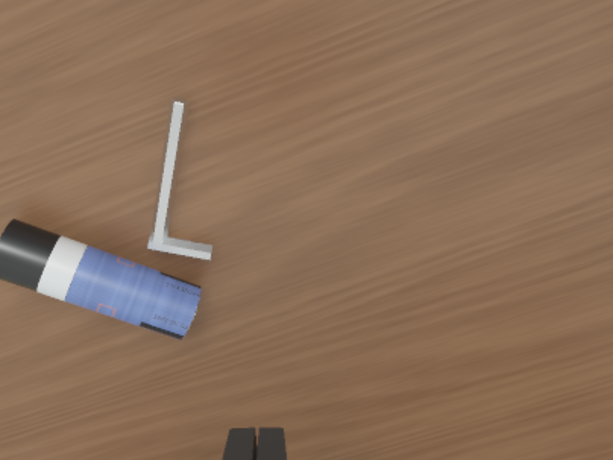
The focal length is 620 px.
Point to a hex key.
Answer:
(169, 187)

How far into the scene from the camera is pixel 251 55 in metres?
0.191

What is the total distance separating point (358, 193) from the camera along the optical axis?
219 mm

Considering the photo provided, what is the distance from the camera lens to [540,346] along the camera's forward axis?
260 mm

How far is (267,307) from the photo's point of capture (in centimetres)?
24.5

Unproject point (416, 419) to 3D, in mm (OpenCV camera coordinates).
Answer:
(49, 85, 282)

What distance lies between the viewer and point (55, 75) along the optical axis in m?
0.192

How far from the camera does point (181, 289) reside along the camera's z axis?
22.3 cm

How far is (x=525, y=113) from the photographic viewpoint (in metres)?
0.204

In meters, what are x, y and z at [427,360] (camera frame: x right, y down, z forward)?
(0.051, 0.055, 0.263)

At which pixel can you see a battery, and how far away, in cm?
(94, 280), 21.2 cm

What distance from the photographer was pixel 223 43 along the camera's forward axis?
189mm
